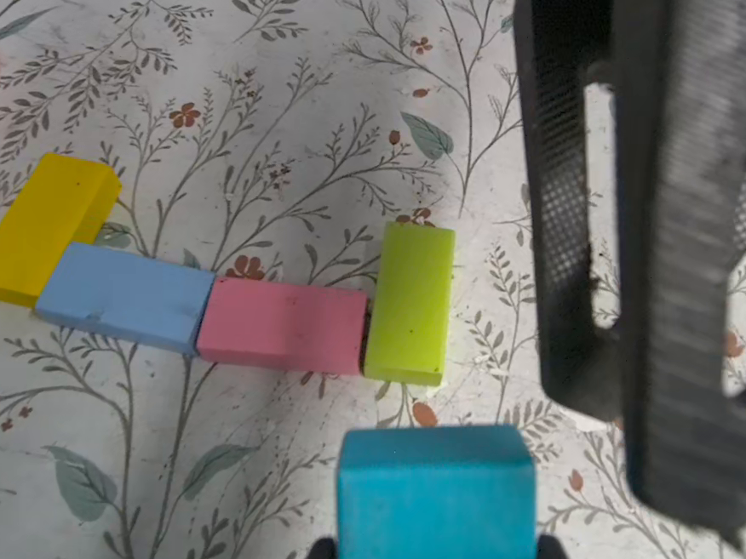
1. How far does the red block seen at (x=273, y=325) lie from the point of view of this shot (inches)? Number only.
8.6
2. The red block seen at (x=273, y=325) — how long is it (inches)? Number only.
2.4
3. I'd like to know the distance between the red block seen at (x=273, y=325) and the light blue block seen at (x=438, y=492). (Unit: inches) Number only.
5.9
